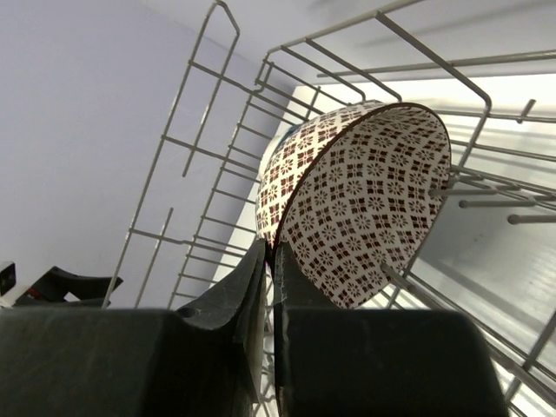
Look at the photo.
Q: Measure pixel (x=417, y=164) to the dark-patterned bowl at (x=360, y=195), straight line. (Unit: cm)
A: 3.4 centimetres
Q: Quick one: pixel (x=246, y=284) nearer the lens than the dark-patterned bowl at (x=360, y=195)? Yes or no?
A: yes
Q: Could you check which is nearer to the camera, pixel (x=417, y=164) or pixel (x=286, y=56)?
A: pixel (x=417, y=164)
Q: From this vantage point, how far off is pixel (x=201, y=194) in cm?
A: 82.7 centimetres
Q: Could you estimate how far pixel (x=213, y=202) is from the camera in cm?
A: 84.3 centimetres
